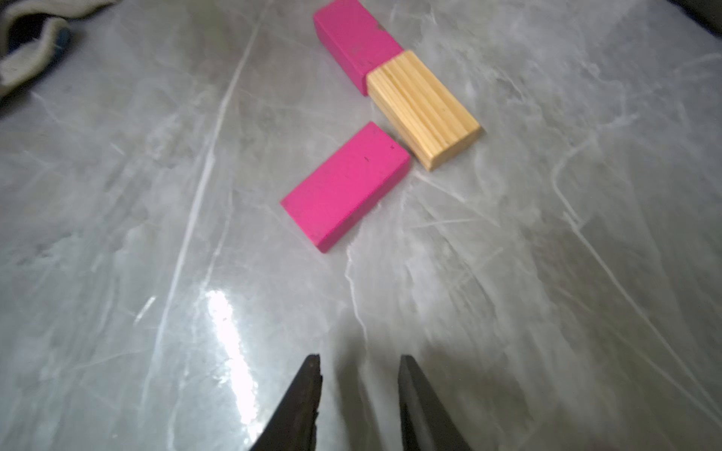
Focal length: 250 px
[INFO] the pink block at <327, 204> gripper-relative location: 0.6 inches left / 1.7 inches up / 1.8 inches forward
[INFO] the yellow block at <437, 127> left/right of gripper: right
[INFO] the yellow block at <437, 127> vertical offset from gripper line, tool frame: 2.8 inches up
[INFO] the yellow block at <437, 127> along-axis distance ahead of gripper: 2.7 inches
